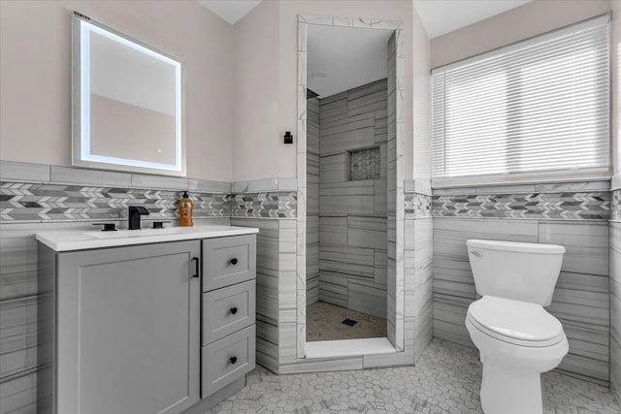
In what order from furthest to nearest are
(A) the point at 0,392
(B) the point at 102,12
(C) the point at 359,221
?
(C) the point at 359,221
(B) the point at 102,12
(A) the point at 0,392

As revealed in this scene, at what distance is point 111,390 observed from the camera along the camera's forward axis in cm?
103

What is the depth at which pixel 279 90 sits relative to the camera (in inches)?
68.6

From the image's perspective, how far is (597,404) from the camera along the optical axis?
4.76 ft

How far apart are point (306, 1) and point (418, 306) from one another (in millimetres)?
2207

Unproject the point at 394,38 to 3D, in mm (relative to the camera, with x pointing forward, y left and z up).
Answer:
(1829, -577, 1160)

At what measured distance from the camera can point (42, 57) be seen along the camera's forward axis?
1.23 metres

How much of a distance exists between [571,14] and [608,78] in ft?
1.60

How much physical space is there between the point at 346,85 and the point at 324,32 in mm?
865

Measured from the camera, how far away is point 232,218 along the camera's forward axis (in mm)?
2055

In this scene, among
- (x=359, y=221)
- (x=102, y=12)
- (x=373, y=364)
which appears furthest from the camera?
(x=359, y=221)

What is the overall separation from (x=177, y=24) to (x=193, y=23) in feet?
0.44

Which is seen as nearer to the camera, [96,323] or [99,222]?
[96,323]

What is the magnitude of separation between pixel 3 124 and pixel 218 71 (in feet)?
4.09

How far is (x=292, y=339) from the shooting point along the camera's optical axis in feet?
5.63

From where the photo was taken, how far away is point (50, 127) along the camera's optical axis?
126 cm

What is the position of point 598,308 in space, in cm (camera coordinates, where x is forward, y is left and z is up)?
(164, -177, -63)

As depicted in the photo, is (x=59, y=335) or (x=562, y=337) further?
(x=562, y=337)

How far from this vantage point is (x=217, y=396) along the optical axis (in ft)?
4.73

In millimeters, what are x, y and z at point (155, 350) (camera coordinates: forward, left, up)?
(1146, 666, -618)

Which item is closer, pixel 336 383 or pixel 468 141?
pixel 336 383

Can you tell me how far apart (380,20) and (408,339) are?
7.05 ft

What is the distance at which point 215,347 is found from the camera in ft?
4.52
